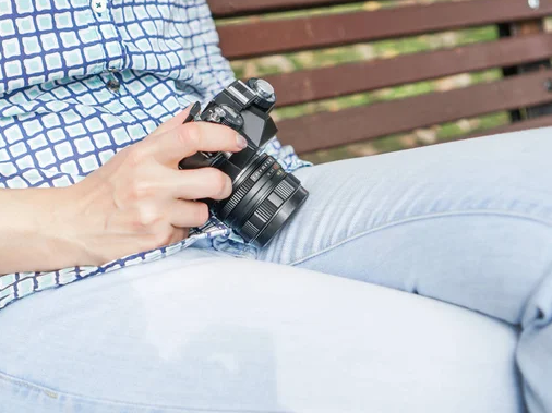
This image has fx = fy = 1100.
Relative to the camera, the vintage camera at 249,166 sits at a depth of 0.84 m.
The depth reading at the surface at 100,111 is 0.90 m.
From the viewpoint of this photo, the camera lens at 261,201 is 0.84 m away.
